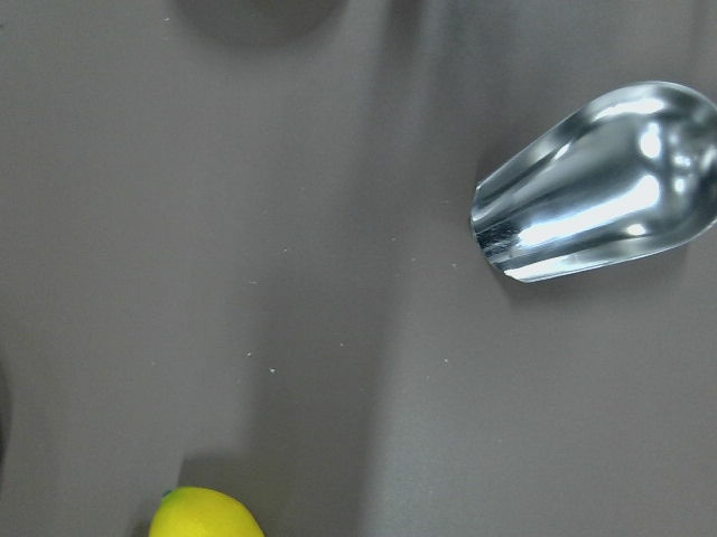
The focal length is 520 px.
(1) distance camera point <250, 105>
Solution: 36.3 cm
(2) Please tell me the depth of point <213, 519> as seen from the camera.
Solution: 32.3 cm
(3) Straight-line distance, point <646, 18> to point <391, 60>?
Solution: 16.6 cm
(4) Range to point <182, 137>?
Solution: 36.9 cm
